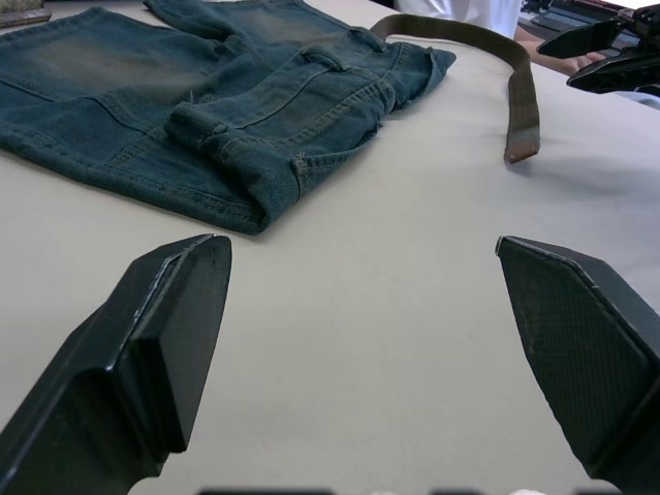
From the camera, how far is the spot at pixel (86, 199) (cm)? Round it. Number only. 24
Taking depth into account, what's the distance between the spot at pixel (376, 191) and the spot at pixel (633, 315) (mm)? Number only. 240
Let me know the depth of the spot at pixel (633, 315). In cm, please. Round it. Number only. 6
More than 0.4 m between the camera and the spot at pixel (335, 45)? yep
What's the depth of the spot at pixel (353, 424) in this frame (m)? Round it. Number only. 0.17
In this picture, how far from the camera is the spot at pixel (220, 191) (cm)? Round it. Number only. 26
